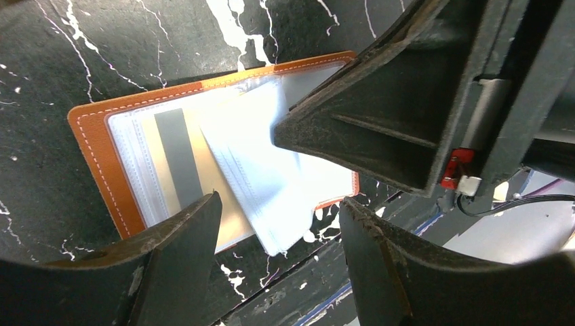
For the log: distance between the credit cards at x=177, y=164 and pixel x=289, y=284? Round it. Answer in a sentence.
The distance is about 6 inches.
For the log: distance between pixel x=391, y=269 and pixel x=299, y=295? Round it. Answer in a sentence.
The distance is about 8 inches.
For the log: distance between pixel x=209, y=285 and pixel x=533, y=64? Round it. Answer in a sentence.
The distance is about 8 inches.
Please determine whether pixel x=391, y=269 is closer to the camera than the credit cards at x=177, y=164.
Yes.
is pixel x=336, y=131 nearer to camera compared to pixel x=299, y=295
Yes.
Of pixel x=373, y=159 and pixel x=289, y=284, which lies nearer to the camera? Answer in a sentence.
That's pixel x=373, y=159.
